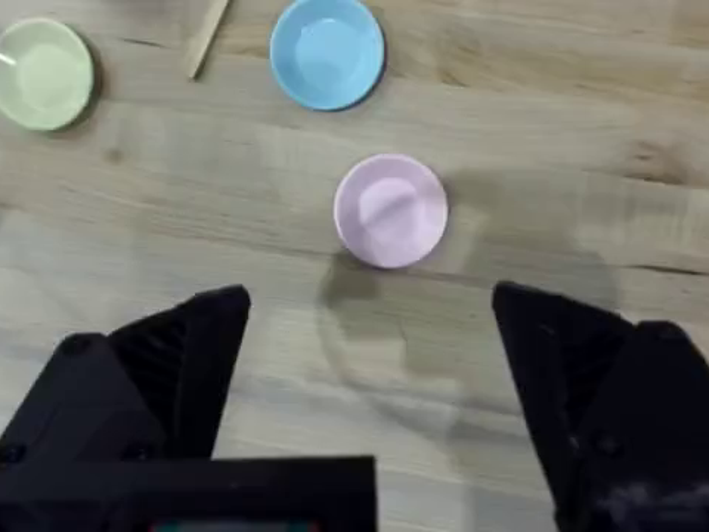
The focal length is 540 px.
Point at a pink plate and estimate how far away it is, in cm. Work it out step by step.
Location: (392, 206)
Edge pixels: (350, 170), (431, 251)
Apparent size = √((431 − 350)² + (251 − 170)²) = 115 px
Physical size ≈ 7.9 cm
Depth = focal length × physical size ÷ apparent size = 540 × 7.9 ÷ 115 = 37.1 cm
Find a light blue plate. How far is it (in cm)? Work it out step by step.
Location: (325, 36)
Edge pixels: (271, 55), (384, 55)
Apparent size = 384 − 271 = 113 px
Physical size ≈ 7.8 cm
Depth = focal length × physical size ÷ apparent size = 540 × 7.8 ÷ 113 = 37.3 cm
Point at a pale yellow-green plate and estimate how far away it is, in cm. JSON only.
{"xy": [40, 76], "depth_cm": 39.4}
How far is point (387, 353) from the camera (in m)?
0.393
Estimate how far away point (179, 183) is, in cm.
39.6
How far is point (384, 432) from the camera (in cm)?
39.9
